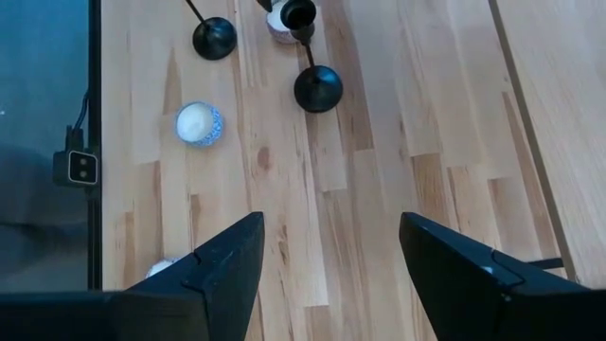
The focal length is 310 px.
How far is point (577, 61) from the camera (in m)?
0.26
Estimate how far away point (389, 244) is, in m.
0.40
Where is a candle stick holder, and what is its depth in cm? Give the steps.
Position in the image: (215, 37)
Edges: (194, 31), (232, 25)
Size in pixels = sqrt((232 - 194)^2 + (31 - 25)^2) = 38 px
Actual size: about 5.9 cm
Distance from the camera = focal length * actual size / size in pixels = 310 * 5.9 / 38 = 48.1 cm
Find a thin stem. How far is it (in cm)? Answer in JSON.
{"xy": [201, 18], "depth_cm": 43.9}
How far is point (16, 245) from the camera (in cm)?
45.4
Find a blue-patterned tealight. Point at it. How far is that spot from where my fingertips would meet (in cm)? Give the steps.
Where the fingertips would meet: at (338, 224), depth: about 10.9 cm
Blue-patterned tealight: at (199, 121), depth: about 42.2 cm
Forward = object depth - fingertip depth = 42.2 - 10.9 = 31.3 cm
Right of the fingertips: about -16.2 cm
Down from the fingertips: about -8.8 cm
Straight-line distance = sqrt(forward^2 + right^2 + down^2) = sqrt(31.3^2 + (-16.2)^2 + (-8.8)^2) = 36.3 cm
